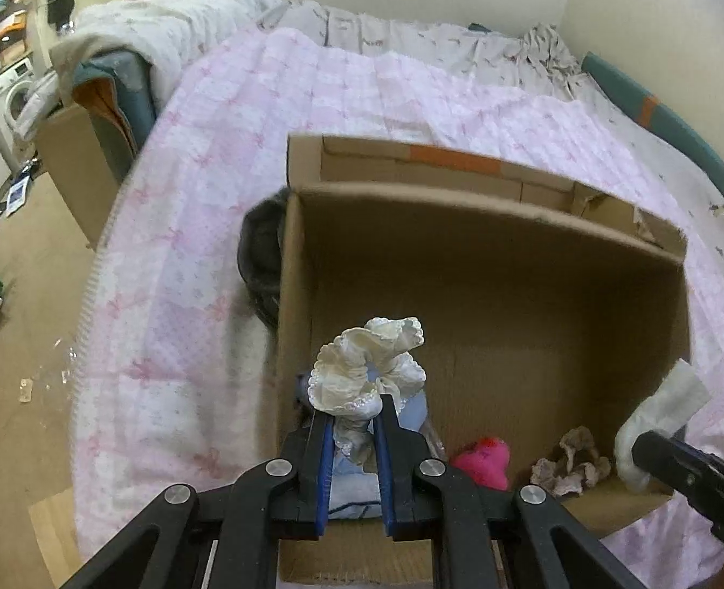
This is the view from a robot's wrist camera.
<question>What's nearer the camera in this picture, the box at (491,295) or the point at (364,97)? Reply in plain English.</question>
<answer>Looks like the box at (491,295).</answer>
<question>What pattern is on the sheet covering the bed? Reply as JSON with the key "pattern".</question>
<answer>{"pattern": "floral"}</answer>
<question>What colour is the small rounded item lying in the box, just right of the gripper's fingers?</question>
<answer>Bright pink</answer>
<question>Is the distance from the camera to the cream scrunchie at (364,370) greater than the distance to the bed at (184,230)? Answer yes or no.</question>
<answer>no</answer>
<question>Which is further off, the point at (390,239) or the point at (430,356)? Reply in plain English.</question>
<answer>The more distant is the point at (430,356).</answer>
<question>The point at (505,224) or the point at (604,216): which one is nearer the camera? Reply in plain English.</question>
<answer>The point at (505,224) is closer to the camera.</answer>
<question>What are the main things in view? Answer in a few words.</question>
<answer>Open cardboard box, scrunchies, soft items, bed, gripper</answer>
